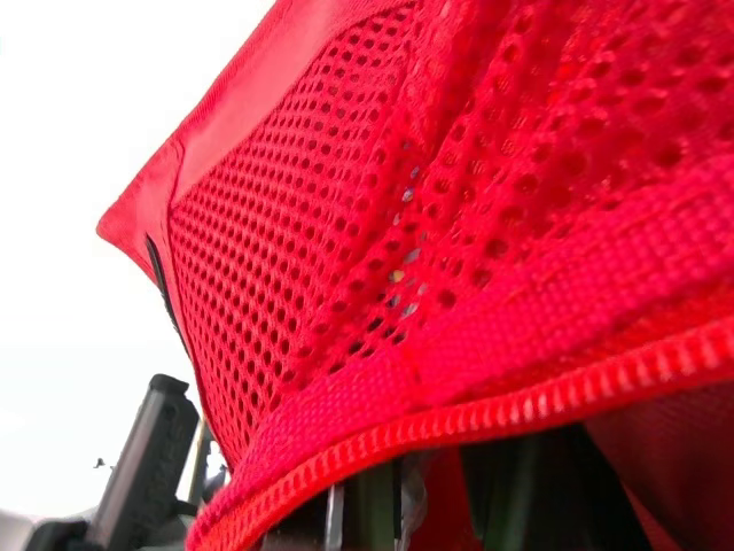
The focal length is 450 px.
Q: Please compare the spot at pixel <431, 186> and the spot at pixel <325, 47> and say which is nearer to the camera.
A: spot at pixel <431, 186>
Q: Guess how far the spot at pixel <682, 263> is from the lens. Report lengths in metres.
A: 0.066
Q: At what distance from the camera does the spot at pixel <227, 323> appear? Report lengths in metres.
A: 0.106
